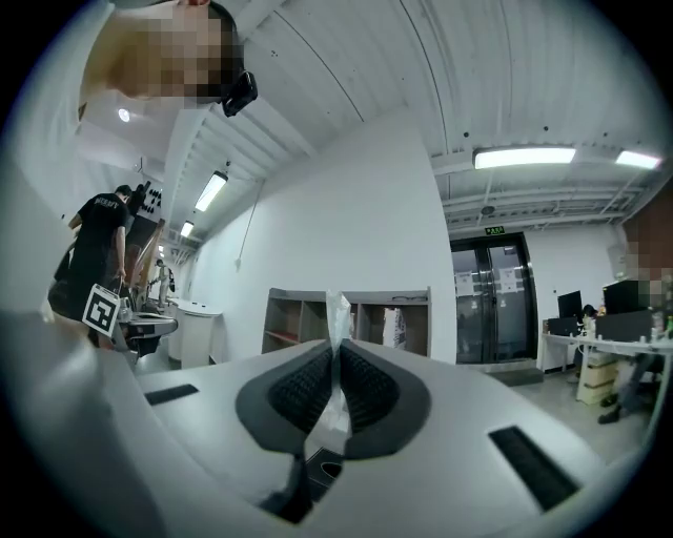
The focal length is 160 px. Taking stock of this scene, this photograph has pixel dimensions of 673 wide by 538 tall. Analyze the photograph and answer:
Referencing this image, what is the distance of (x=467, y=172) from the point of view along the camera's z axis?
1527 millimetres

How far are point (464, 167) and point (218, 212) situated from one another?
4351 mm

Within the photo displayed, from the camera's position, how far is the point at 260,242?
4.926ft

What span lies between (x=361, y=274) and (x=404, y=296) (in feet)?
0.798

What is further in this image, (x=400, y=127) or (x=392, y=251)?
(x=400, y=127)

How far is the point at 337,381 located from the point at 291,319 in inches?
37.19

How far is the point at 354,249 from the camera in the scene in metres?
0.854

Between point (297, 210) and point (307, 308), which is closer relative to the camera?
point (307, 308)

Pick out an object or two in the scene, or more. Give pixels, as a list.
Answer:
- packet [339, 313]

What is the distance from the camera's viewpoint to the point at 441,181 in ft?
5.841

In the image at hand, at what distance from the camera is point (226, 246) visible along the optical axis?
85.10 inches

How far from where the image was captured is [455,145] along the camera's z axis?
4.108ft

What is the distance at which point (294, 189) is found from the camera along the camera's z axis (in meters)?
1.442

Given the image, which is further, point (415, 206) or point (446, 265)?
point (415, 206)

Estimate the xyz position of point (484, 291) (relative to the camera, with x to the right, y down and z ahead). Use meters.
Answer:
(2.803, 0.543, 2.410)

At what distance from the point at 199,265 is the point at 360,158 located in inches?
168.77

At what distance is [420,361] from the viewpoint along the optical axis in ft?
0.229

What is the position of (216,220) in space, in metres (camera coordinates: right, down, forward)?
(-2.952, -1.044, 3.178)
